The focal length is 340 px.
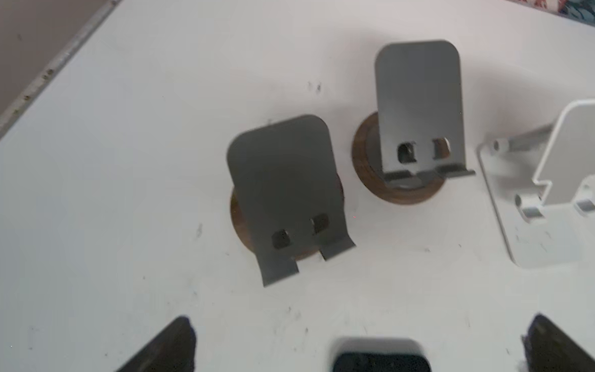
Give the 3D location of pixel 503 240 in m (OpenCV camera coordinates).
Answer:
(0.182, 0.045, 0.281)

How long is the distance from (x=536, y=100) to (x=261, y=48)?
0.307m

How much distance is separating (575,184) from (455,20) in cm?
23.6

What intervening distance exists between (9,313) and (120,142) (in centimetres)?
13.0

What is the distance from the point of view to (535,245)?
0.911 feet

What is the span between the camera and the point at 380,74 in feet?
0.774

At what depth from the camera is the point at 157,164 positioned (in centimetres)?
32.0

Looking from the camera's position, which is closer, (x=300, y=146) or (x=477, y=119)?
(x=300, y=146)

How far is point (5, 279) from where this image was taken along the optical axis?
0.293 meters

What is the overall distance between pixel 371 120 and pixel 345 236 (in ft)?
0.374

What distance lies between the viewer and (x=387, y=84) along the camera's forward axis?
23.8cm

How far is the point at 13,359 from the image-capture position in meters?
0.275

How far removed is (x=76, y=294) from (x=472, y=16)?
0.465m

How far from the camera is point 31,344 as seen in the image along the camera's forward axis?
0.277 m

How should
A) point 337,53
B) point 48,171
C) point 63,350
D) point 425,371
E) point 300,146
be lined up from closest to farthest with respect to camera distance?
1. point 300,146
2. point 425,371
3. point 63,350
4. point 48,171
5. point 337,53

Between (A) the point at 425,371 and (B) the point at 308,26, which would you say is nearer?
(A) the point at 425,371

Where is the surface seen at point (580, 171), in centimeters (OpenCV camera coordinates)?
(21.6, -0.9, 22.8)

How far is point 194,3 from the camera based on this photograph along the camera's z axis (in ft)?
1.269

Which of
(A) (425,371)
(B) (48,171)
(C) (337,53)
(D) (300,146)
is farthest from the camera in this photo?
(C) (337,53)

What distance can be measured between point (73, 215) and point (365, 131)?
0.245 metres

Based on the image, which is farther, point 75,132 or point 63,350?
point 75,132

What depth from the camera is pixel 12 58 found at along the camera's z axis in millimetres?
382

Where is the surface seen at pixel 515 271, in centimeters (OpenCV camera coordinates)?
(18.6, 6.8, 27.2)
